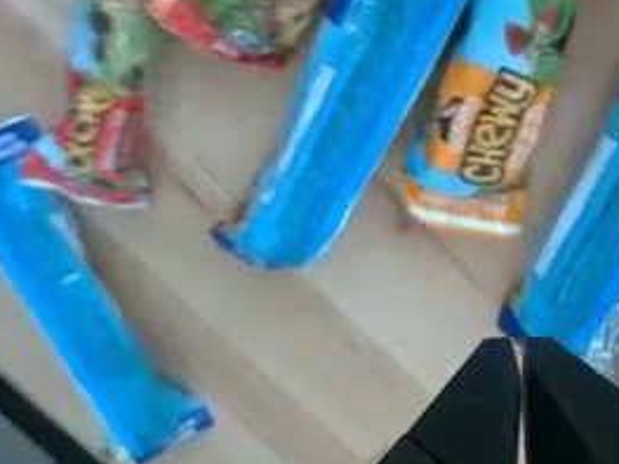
measured depth of the surface at (417, 297): 25 centimeters.
the surface at (361, 67) distance from viewpoint: 20 centimeters.
more distant of the surface at (483, 432) / the surface at (100, 217): The surface at (100, 217).
distance camera to the surface at (50, 180): 27 centimeters.
lens-to-surface at (601, 78) distance: 20 centimeters.
distance from camera to the surface at (467, 462): 7 centimeters.
